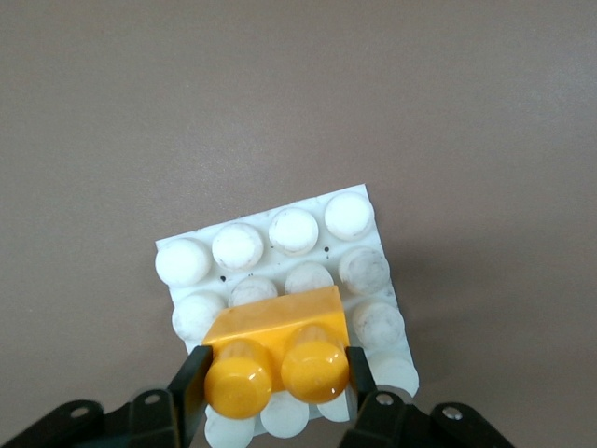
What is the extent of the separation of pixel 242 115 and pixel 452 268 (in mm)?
157

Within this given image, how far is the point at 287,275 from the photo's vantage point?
0.666ft

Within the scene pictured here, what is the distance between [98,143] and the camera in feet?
0.700

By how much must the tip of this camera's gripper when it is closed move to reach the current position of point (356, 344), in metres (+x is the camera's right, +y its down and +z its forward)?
(0.041, 0.002, 0.035)

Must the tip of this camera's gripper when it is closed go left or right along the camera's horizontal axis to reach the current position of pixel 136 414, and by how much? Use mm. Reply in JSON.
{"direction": "left", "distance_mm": 38}

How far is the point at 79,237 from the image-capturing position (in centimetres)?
21.5

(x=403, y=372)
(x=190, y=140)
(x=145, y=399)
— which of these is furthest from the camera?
(x=190, y=140)

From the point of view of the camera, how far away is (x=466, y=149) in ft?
0.714

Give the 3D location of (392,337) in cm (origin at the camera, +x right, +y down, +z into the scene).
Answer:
(4.8, 5.8, 19.1)

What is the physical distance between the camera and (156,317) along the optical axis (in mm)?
218

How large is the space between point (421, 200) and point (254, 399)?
14.7cm

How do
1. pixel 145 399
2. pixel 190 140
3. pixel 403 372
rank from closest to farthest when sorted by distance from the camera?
pixel 145 399
pixel 403 372
pixel 190 140

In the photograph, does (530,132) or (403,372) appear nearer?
(403,372)

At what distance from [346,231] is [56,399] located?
7.96 inches

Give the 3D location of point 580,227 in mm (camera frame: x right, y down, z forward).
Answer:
(172, 0, 220)

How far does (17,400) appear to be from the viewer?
0.712 ft

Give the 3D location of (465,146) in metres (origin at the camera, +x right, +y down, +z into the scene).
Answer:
(0.099, -0.050, 0.218)

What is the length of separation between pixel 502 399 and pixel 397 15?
243mm

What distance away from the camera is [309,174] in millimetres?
217

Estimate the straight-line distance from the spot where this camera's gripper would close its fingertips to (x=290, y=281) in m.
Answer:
0.047

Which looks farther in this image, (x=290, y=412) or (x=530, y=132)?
(x=530, y=132)

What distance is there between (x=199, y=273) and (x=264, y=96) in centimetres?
10.9

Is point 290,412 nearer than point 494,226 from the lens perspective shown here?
Yes

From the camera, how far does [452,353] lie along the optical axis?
22.1 centimetres

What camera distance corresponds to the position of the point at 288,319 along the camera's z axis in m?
0.153

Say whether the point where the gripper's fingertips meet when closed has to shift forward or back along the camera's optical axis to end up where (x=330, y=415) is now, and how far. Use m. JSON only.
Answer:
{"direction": "forward", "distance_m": 0.032}

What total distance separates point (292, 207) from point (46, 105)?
159 mm
